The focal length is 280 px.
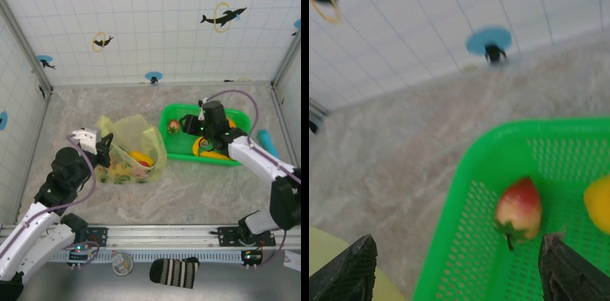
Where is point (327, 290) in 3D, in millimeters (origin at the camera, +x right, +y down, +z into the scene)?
(-30, 32, 61)

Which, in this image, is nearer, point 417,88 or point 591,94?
point 591,94

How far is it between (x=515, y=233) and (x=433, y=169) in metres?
0.209

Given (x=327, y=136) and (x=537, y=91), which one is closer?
(x=537, y=91)

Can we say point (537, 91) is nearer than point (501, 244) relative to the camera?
No

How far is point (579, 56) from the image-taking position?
423mm

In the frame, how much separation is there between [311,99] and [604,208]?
804 millimetres

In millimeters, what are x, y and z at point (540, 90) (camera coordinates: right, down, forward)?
(125, -93, 428)

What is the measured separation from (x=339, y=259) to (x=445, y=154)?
0.389 m

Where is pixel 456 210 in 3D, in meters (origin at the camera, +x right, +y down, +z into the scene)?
(-0.003, 0.062, 0.283)

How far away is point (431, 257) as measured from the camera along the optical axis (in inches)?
10.42

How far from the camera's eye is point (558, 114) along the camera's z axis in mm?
389

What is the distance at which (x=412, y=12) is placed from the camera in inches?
19.17

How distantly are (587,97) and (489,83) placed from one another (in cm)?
17.6

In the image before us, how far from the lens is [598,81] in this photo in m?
0.383

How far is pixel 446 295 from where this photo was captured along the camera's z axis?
0.265 meters

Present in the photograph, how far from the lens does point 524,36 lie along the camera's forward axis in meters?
0.490

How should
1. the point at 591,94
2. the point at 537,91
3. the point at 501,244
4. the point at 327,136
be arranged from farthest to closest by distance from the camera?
1. the point at 327,136
2. the point at 537,91
3. the point at 591,94
4. the point at 501,244

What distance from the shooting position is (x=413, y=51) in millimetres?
566

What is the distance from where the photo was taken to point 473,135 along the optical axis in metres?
0.451

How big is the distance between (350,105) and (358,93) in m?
0.052

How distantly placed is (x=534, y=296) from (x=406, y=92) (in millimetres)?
481

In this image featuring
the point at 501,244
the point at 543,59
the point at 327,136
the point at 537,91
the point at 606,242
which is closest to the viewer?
the point at 606,242
